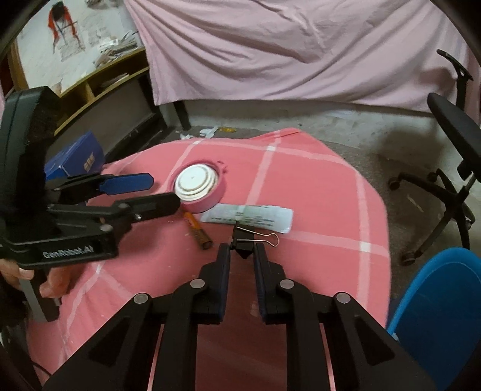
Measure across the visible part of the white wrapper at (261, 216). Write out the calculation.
True size ≈ 7.7 cm
Edges: (208, 209), (292, 221)
Size in the image = √((292 − 208)² + (221 − 209)²) = 85 px
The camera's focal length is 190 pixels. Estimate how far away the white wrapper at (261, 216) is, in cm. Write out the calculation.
Distance = focal length × true size / size in the image = 190 × 7.7 / 85 = 17.2 cm
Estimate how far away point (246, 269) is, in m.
0.13
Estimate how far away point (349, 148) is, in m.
0.88
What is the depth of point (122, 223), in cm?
9.6
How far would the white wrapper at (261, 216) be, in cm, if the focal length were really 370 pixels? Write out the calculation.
Distance = focal length × true size / size in the image = 370 × 7.7 / 85 = 33.5 cm
